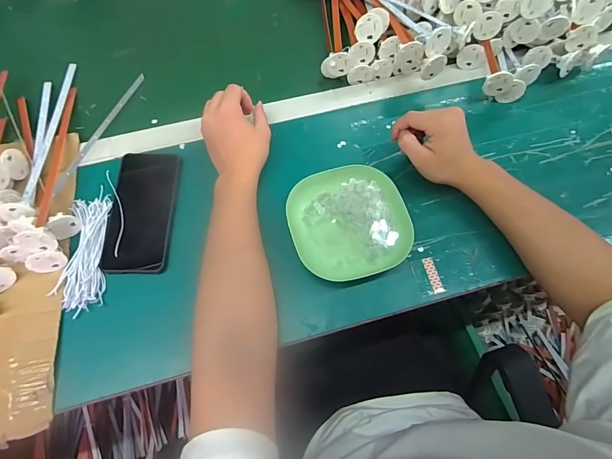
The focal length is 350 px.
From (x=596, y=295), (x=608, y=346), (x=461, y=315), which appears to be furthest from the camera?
(x=461, y=315)

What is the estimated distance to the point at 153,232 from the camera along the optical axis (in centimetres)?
43.4

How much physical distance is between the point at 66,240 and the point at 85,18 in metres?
0.43

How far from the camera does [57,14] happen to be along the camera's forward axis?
0.63 meters

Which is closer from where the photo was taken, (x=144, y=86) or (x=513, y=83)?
(x=513, y=83)

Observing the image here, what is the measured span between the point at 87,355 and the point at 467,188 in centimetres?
47.3

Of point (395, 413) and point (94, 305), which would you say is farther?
point (395, 413)

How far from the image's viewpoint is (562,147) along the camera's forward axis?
1.620 feet

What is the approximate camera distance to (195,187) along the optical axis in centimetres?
48.8

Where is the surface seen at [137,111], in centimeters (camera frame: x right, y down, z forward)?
(-25.1, -17.5, 52.6)

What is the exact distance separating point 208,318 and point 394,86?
17.18 inches

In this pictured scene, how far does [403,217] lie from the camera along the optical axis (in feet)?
1.42

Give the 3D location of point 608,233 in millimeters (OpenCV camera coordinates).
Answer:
(381, 6, 447)

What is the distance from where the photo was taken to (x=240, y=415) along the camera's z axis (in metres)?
0.30

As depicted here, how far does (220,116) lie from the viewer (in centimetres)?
41.8

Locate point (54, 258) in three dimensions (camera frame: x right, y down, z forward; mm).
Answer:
(-289, 33, 407)

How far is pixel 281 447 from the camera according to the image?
585mm

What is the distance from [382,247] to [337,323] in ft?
0.35

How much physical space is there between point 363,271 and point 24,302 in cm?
40.4

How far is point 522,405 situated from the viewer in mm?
508

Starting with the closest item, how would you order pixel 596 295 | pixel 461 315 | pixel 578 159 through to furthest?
pixel 596 295 < pixel 578 159 < pixel 461 315

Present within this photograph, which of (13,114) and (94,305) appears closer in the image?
(94,305)

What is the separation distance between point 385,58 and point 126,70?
0.40 meters
